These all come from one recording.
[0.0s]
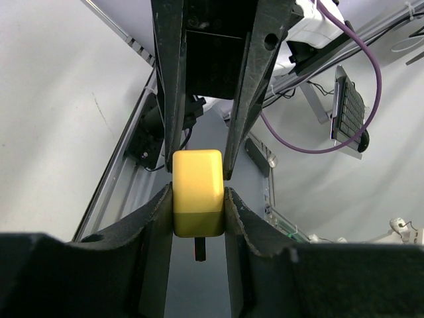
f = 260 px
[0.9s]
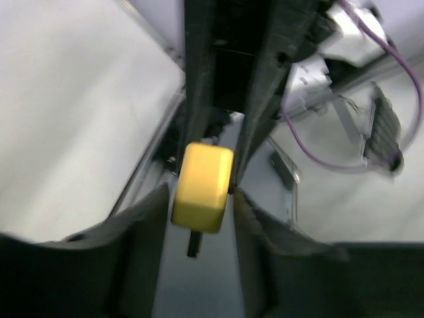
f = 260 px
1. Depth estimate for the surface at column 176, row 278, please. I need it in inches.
Around 18.0 inches
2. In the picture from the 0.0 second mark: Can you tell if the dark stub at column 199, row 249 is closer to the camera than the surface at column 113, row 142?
Yes
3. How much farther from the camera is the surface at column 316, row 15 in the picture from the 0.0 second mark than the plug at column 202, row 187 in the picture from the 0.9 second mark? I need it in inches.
8.0 inches
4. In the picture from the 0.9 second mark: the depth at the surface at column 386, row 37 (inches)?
Around 15.9 inches
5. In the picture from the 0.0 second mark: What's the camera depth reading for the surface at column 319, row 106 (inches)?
Around 31.3 inches
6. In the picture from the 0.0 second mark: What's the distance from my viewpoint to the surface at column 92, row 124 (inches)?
Around 18.5 inches
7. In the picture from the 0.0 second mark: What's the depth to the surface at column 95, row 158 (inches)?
Around 17.6 inches
